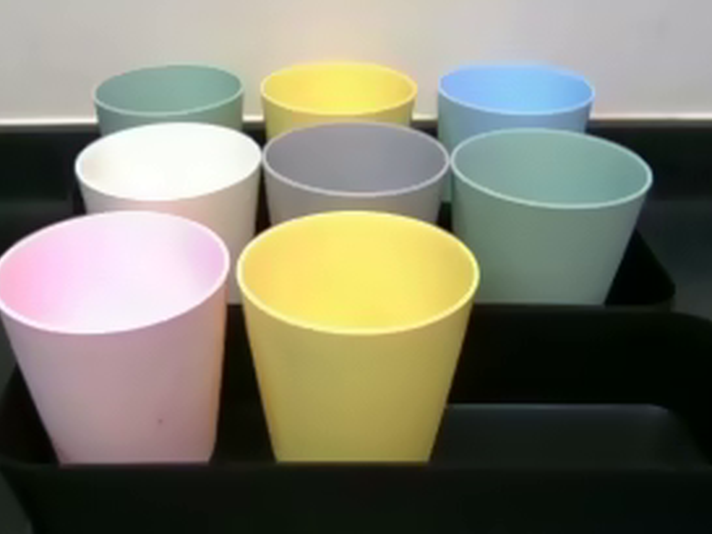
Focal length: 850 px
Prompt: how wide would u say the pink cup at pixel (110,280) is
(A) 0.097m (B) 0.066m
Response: (B)

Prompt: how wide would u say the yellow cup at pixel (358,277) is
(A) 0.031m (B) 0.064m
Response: (B)

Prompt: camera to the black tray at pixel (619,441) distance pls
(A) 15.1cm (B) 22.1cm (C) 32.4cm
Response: (C)

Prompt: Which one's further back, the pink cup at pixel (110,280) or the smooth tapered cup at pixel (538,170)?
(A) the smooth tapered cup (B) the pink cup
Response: (A)

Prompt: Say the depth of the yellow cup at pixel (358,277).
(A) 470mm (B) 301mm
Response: (B)

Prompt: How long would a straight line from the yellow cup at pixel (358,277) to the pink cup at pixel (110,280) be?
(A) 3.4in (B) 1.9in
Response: (A)

